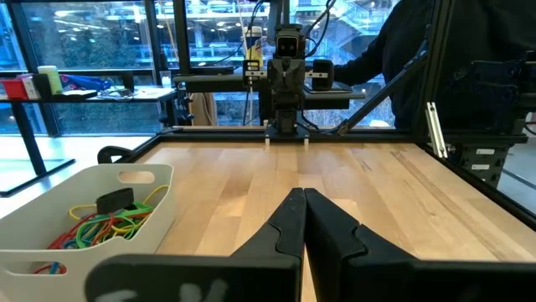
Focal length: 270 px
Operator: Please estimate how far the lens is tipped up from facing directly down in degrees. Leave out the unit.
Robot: 69
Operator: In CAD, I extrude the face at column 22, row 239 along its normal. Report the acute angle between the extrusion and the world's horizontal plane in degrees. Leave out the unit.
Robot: 1
